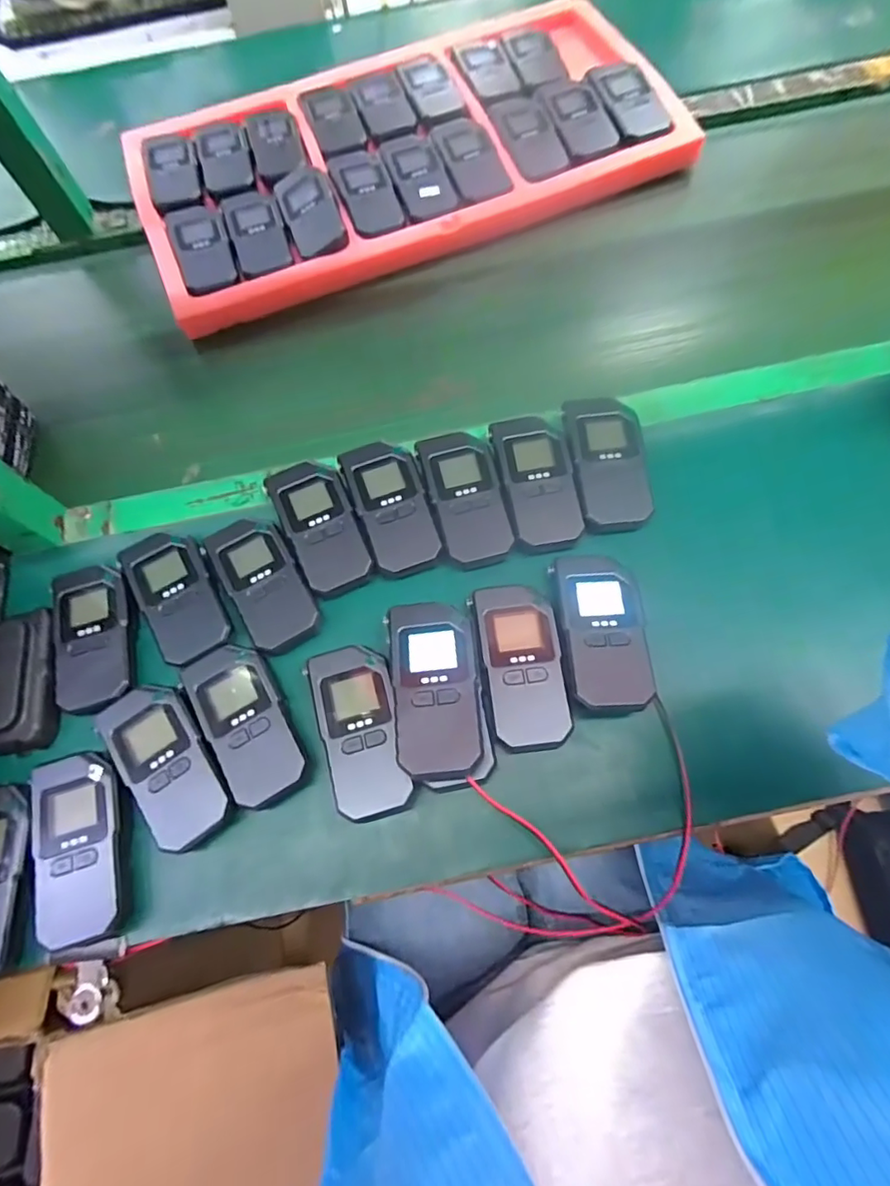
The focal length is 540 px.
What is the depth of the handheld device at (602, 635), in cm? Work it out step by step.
Endpoints: (588, 557), (616, 713)
Physical size ≈ 11.2 cm
Size in pixels = √((616 − 588)² + (713 − 557)²) = 158 px
Distance from the camera = focal length × physical size / size in pixels = 540 × 11.2 / 158 = 38.3 cm
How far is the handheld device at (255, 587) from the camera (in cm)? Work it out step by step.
Endpoints: (231, 524), (295, 645)
Physical size ≈ 11.0 cm
Size in pixels = √((295 − 231)² + (645 − 524)²) = 137 px
Distance from the camera = focal length × physical size / size in pixels = 540 × 11.0 / 137 = 43.4 cm
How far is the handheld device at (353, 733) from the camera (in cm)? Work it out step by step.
Endpoints: (341, 648), (380, 818)
Physical size ≈ 12.2 cm
Size in pixels = √((380 − 341)² + (818 − 648)²) = 174 px
Distance from the camera = focal length × physical size / size in pixels = 540 × 12.2 / 174 = 37.9 cm
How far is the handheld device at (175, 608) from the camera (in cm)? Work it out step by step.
Endpoints: (149, 536), (203, 656)
Physical size ≈ 10.5 cm
Size in pixels = √((203 − 149)² + (656 − 536)²) = 132 px
Distance from the camera = focal length × physical size / size in pixels = 540 × 10.5 / 132 = 43.0 cm
